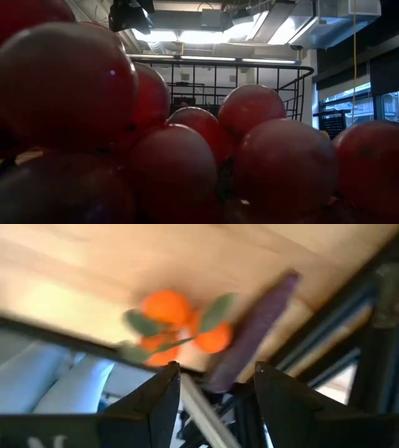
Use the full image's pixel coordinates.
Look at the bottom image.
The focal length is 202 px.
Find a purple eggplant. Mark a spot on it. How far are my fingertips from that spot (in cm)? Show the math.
Where the fingertips would meet: pixel (219, 369), depth ≈ 10.9 cm
Purple eggplant: pixel (252, 336), depth ≈ 18.9 cm
Forward = object depth - fingertip depth = 18.9 - 10.9 = 8.0 cm
Right of the fingertips ≈ 3.9 cm
Down from the fingertips ≈ -1.8 cm
Straight-line distance = sqrt(forward^2 + right^2 + down^2) = sqrt(8.0^2 + 3.9^2 + (-1.8)^2) = 9.1 cm
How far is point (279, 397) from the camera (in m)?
0.080
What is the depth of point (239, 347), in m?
0.196
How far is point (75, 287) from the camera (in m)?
0.202
